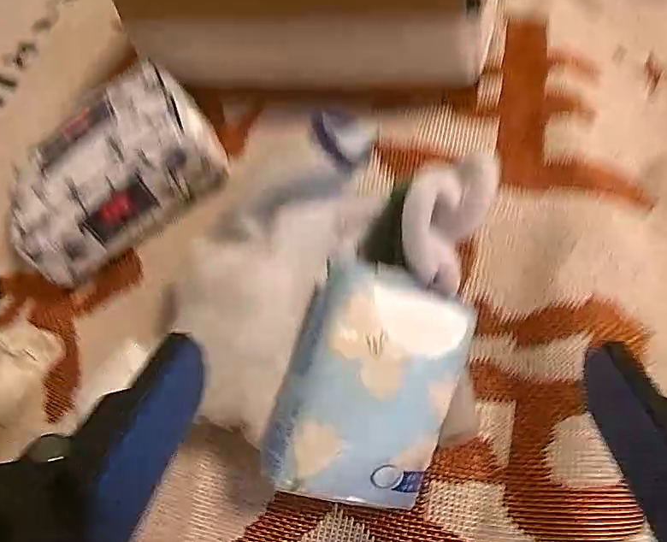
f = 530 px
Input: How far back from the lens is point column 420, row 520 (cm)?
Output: Depth: 17.3 centimeters.
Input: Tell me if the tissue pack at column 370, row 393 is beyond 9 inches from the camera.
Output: No
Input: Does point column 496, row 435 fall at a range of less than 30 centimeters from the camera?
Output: Yes
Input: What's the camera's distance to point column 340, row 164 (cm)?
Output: Somewhere near 16.5 centimeters.
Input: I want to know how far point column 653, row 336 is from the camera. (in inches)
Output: Approximately 6.9 inches.
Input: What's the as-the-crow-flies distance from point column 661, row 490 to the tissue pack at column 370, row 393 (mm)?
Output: About 92 millimeters apart.
